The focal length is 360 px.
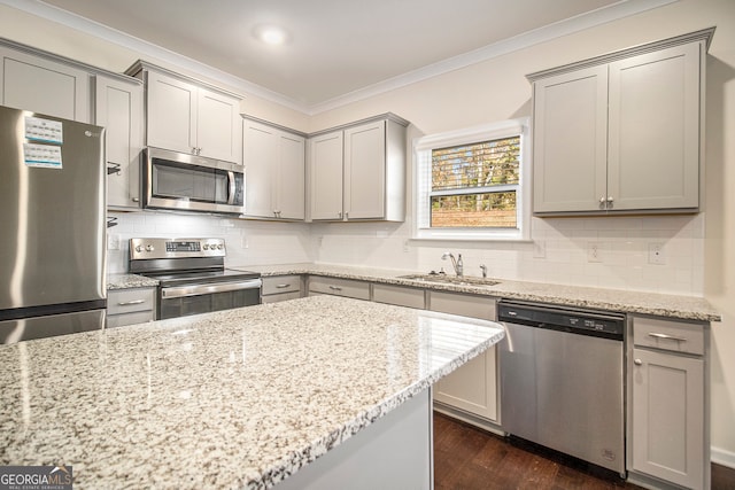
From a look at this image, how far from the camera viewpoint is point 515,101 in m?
2.92

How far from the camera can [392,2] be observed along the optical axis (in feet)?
8.15

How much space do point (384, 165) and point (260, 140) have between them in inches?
51.5

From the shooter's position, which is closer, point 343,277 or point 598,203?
point 598,203

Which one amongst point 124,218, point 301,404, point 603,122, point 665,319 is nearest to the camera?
point 301,404

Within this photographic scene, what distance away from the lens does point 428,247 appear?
343cm

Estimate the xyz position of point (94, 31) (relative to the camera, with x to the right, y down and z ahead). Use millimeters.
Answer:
(-2118, -1658, 2801)

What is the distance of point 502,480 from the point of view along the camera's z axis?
1.96 meters

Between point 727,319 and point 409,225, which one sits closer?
point 727,319

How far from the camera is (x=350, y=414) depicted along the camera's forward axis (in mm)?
652

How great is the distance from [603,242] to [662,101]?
92 centimetres

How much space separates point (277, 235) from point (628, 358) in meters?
3.42

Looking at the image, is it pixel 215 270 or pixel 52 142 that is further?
pixel 215 270

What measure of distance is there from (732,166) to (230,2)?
131 inches

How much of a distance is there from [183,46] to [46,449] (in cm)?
344

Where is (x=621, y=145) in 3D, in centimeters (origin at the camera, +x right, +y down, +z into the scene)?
(152, -60, 216)

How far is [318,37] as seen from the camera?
2916 millimetres

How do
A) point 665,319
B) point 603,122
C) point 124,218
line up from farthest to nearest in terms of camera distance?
point 124,218 → point 603,122 → point 665,319

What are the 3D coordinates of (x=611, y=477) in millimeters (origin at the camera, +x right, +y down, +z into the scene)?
(1334, 1274, 1972)

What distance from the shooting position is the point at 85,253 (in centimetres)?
206

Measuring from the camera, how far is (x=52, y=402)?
688mm

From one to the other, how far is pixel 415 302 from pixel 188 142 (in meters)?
2.29

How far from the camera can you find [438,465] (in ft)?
6.88
